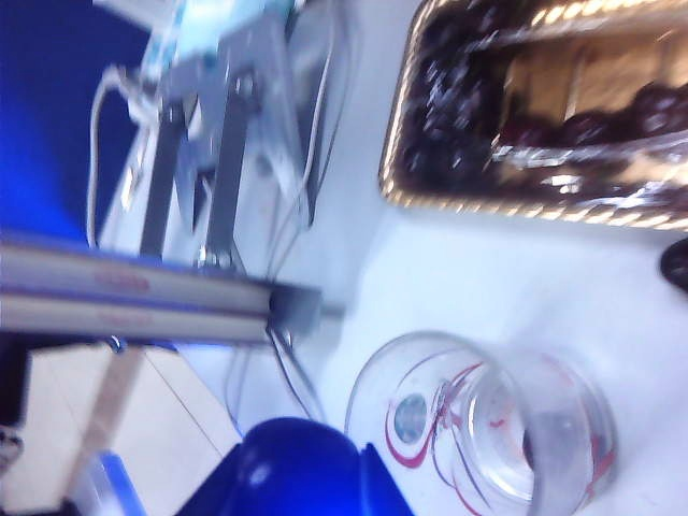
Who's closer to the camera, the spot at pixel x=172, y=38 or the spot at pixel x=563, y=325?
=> spot at pixel x=563, y=325
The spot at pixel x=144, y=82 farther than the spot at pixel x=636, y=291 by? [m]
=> 0.322
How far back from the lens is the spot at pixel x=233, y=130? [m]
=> 0.364
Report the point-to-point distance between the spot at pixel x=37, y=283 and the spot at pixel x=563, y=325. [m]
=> 0.255
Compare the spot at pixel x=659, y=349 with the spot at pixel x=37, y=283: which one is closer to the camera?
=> spot at pixel x=659, y=349
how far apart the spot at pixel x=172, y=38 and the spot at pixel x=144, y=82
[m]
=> 0.062
